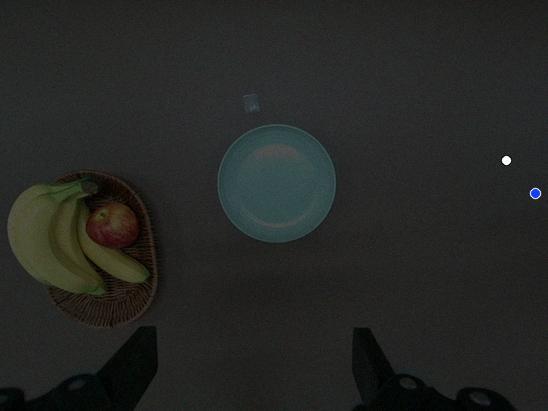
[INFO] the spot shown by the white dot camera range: 565 mm
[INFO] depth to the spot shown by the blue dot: 572 mm
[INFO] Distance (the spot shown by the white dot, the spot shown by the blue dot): 80 mm
